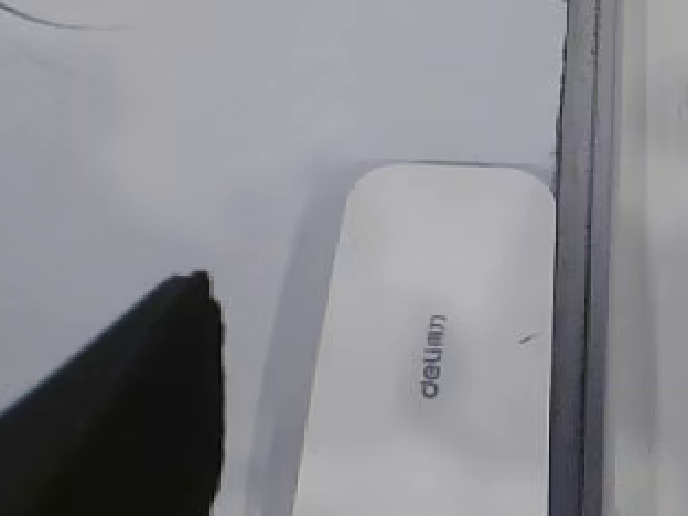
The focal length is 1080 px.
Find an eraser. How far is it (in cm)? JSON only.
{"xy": [426, 406], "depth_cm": 27.2}
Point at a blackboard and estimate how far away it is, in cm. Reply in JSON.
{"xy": [589, 23], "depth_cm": 39.4}
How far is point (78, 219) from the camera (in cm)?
34.4
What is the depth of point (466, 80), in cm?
37.7
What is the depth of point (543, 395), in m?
0.274
